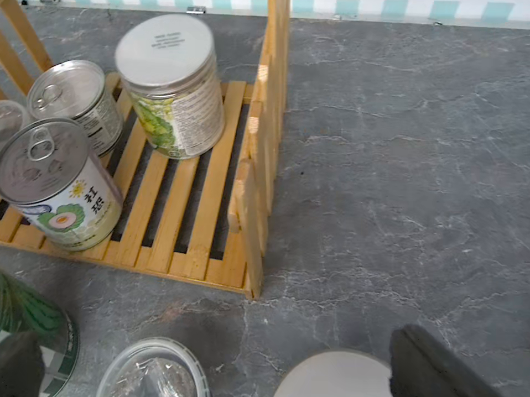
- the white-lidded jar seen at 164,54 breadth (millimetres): 77
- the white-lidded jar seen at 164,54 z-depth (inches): 12.3
